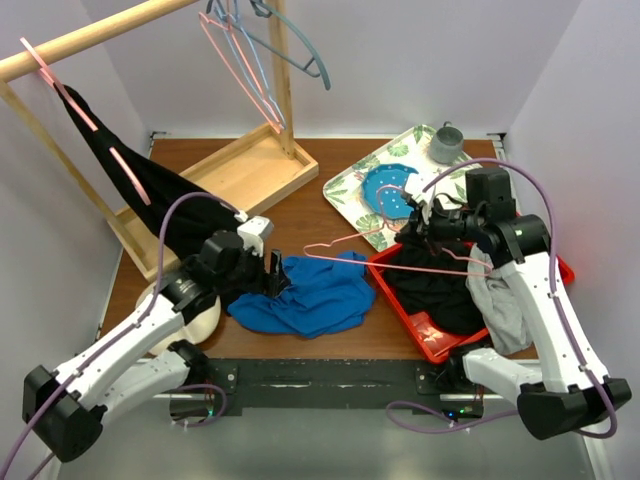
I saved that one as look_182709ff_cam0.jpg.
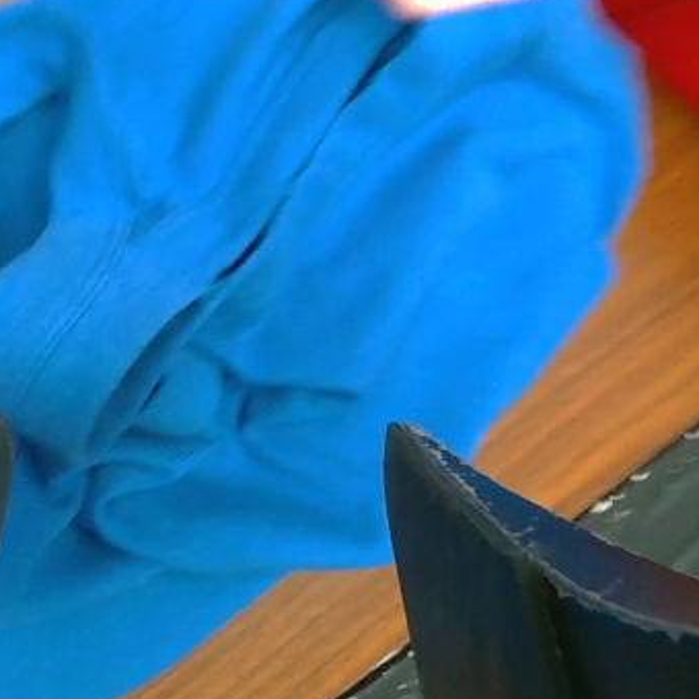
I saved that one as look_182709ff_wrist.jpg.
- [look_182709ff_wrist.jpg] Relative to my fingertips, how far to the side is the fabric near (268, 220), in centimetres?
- Right by 1.8 centimetres
